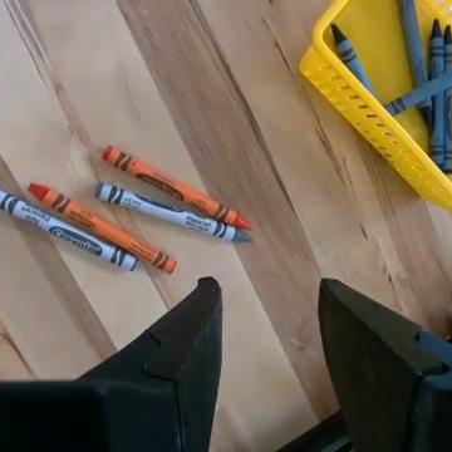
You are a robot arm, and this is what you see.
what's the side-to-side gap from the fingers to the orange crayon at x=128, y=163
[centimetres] 7 centimetres to the left, more or less.
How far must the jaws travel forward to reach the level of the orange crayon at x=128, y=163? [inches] 5 inches from the fingertips.
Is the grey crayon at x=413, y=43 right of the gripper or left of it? From what I can see, right.
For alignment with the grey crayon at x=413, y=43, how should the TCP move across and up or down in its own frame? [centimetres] Move 10 centimetres to the right and 7 centimetres up.
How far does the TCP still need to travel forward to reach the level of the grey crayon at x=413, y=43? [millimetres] That'd be 176 millimetres.
